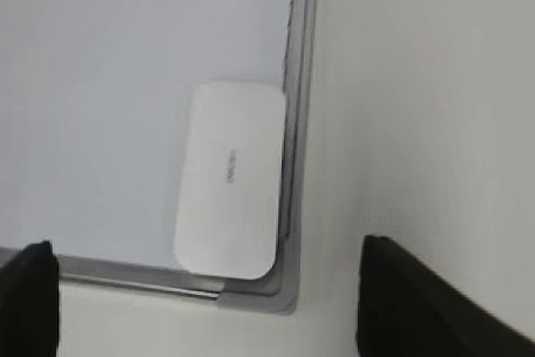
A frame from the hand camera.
<question>Need to know: does aligning with the eraser @ <230, 179> require a leftward move of the jaws?
1. Yes 2. No</question>
<answer>2</answer>
<question>How far should I advance the hand so its fingertips are level with the eraser @ <230, 179>?
1. 23.0 cm 2. 103.5 cm 3. 219.4 cm 4. 48.8 cm</question>
<answer>1</answer>
